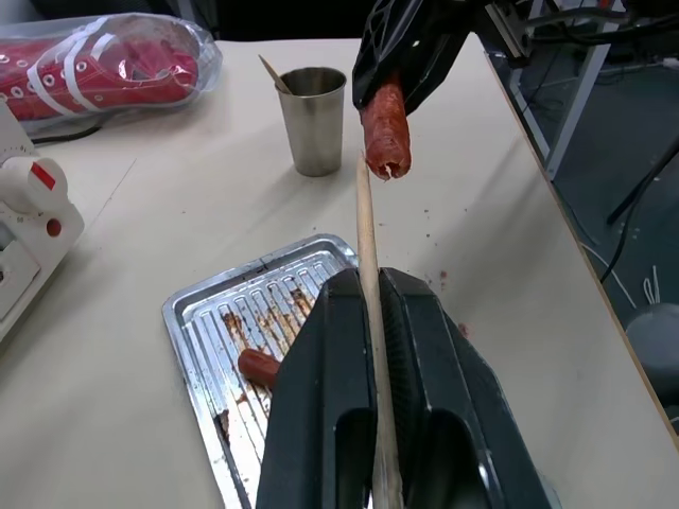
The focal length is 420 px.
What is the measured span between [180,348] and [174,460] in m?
0.068

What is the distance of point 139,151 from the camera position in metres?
0.447

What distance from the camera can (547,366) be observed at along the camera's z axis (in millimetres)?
257

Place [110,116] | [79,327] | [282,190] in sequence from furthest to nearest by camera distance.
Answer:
[110,116], [282,190], [79,327]

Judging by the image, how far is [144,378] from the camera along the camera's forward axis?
0.839 ft

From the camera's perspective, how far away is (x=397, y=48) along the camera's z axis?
6.47 inches

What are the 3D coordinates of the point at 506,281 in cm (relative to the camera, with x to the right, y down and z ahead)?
(12.4, 1.8, 30.5)

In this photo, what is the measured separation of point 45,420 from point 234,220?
194mm

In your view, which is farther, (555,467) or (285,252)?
(285,252)

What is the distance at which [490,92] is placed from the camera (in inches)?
20.48

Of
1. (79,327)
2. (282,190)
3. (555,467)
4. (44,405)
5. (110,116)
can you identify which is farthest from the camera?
(110,116)

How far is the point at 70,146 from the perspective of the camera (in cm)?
45.6

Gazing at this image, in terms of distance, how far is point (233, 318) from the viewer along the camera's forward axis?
0.924ft

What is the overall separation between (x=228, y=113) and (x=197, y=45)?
0.336ft

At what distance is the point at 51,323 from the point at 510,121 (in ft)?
1.564

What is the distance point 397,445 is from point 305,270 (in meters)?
0.247

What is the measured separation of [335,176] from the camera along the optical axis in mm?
406

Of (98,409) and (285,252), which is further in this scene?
(285,252)

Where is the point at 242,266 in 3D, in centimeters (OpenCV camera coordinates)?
(-6.9, 0.7, 31.1)

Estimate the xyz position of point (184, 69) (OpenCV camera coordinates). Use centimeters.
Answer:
(-16.9, -20.9, 46.3)

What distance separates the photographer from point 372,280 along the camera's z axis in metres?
0.094

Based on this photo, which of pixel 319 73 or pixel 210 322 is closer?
pixel 210 322

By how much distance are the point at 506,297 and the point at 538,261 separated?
0.160 ft
